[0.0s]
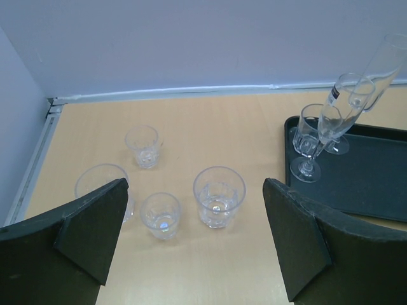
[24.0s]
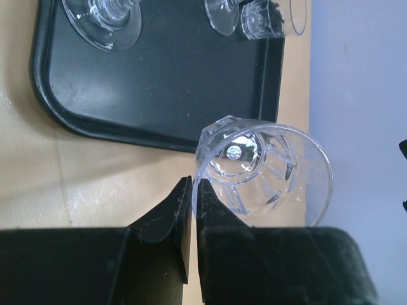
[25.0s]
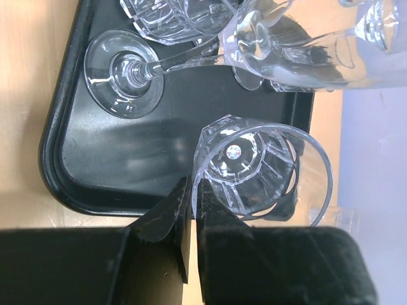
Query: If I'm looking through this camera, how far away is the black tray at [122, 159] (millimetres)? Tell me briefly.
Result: Estimated at 189 millimetres.
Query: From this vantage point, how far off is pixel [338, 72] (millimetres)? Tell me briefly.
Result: About 85 millimetres from the camera.
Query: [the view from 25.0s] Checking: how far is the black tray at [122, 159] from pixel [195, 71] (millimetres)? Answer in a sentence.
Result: My estimate is 110 millimetres.
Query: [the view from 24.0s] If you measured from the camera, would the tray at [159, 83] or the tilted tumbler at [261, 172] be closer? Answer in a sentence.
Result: The tilted tumbler is nearer.
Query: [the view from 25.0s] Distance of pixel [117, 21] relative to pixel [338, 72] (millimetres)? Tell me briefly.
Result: Roughly 158 millimetres in a straight line.
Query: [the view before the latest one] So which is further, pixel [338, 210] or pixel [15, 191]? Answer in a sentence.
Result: I'd go with pixel [338, 210].
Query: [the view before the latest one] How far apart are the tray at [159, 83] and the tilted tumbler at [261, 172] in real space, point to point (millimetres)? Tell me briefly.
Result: Somewhere around 128 millimetres.
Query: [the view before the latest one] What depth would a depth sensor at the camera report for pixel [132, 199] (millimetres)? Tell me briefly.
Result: Somewhere near 223 millimetres.
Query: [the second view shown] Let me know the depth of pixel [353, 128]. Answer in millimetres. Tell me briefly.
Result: Maybe 603 millimetres.
